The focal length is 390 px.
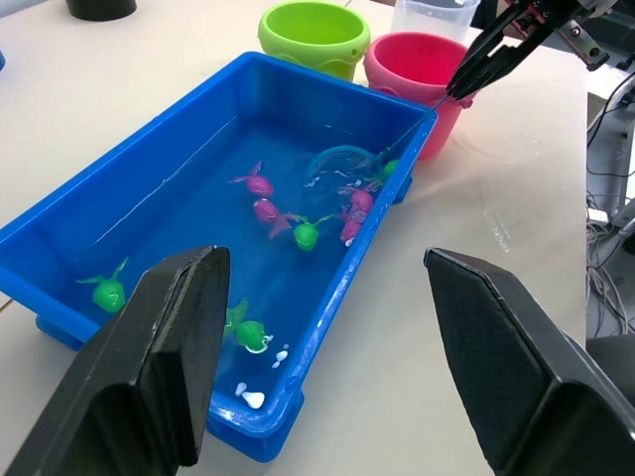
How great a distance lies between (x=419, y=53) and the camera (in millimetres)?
431

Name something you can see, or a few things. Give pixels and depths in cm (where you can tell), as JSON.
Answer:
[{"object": "pink bucket", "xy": [411, 64], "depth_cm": 43.5}, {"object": "clear cup", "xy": [436, 15]}]

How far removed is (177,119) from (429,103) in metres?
0.22

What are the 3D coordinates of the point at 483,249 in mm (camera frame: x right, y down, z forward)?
(153, 13, 356)

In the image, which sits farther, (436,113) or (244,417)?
(436,113)

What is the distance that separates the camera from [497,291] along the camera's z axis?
6.9 cm

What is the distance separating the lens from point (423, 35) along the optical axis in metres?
0.42

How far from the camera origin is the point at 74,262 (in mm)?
271

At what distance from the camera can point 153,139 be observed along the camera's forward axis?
0.30m

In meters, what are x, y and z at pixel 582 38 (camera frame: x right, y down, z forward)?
(0.195, -0.144, 0.282)

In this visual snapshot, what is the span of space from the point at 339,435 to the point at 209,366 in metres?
0.20

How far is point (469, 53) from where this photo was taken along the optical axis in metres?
0.32

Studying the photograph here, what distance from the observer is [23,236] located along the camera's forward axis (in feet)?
0.76

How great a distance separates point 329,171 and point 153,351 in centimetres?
33.7

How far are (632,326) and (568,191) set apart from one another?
97.0cm

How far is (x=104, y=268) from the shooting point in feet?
0.92

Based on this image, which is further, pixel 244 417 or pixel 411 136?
pixel 411 136

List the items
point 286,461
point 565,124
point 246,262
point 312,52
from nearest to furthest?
point 286,461
point 246,262
point 312,52
point 565,124
